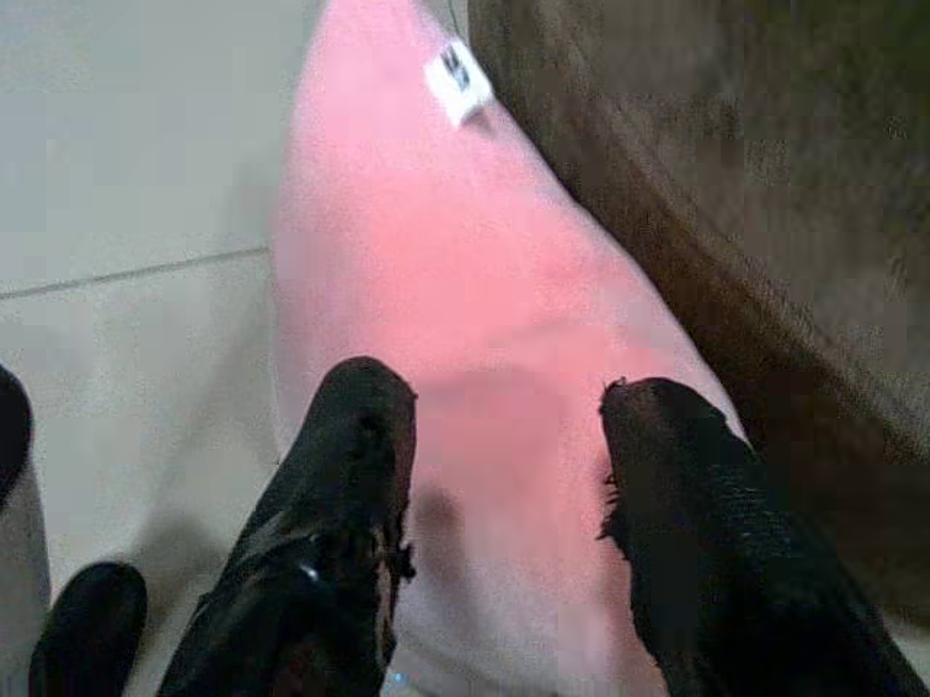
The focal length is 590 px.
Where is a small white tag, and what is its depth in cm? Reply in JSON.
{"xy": [457, 79], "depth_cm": 20.0}
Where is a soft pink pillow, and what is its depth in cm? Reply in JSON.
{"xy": [438, 254], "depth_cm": 18.7}
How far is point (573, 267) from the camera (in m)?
0.174
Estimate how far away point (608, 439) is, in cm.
10.5
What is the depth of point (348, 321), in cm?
20.7
